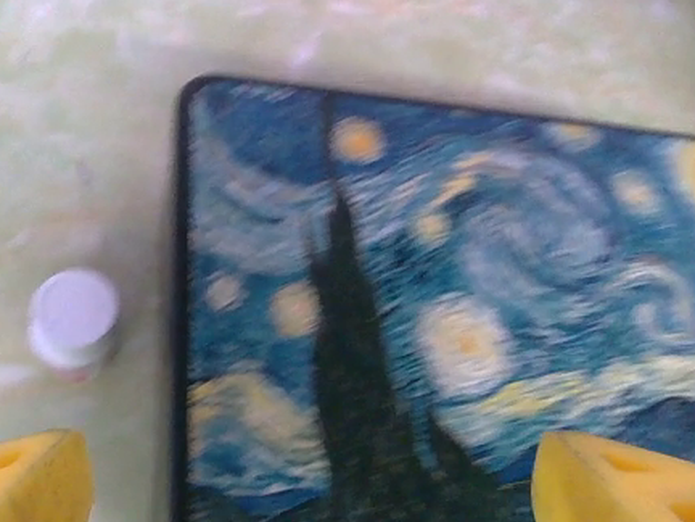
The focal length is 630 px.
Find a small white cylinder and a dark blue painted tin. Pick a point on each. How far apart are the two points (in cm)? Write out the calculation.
Small white cylinder: at (74, 316), depth ≈ 19.5 cm
Dark blue painted tin: at (465, 324), depth ≈ 19.5 cm
Gap across the image ≈ 12.1 cm
Depth gap = 19.5 - 19.5 = 0.0 cm
Total distance = √(gap across the image² + depth gap²) = √(12.1² + 0.0²) = 12.1 cm
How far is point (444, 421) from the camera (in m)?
0.18
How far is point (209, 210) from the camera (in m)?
0.18
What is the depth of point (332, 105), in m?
0.21
